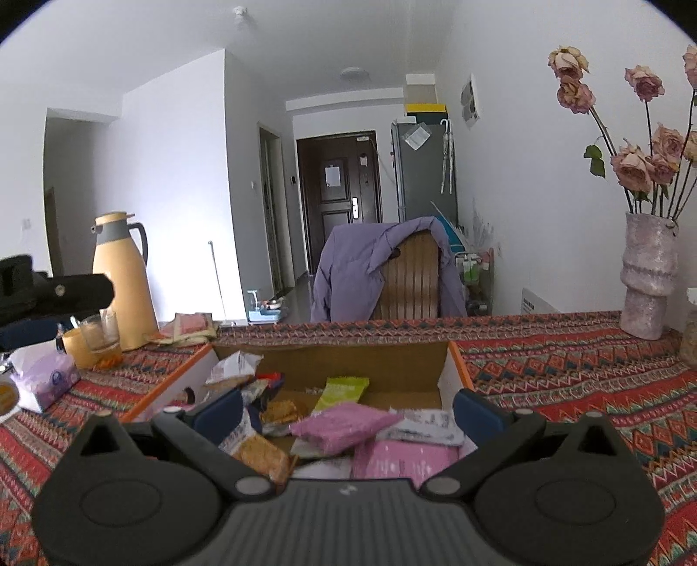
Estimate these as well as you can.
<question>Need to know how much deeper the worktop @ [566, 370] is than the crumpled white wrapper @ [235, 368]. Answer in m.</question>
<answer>0.062 m</answer>
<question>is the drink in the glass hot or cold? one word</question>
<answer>unknown</answer>
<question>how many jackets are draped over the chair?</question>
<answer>just one</answer>
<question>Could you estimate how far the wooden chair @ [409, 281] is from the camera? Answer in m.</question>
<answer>1.176 m</answer>
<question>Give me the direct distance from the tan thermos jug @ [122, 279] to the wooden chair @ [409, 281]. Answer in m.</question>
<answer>0.932 m</answer>
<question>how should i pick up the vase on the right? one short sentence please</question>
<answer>grip it gently around the body and keep it upright so the flowers don't tip it over.</answer>
